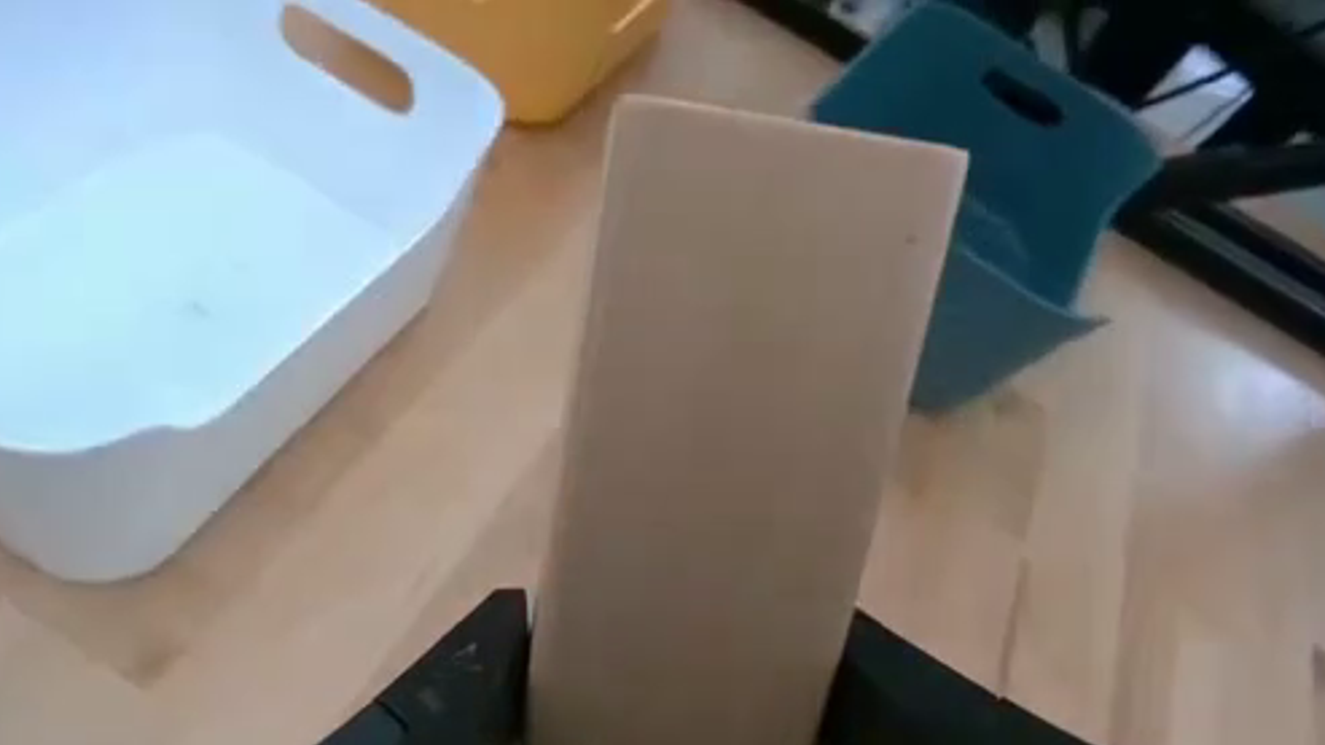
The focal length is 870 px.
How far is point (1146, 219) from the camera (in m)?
0.526
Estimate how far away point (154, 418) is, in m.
0.271
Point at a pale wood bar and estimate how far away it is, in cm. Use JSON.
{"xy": [737, 426], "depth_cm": 8.1}
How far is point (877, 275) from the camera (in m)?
0.077
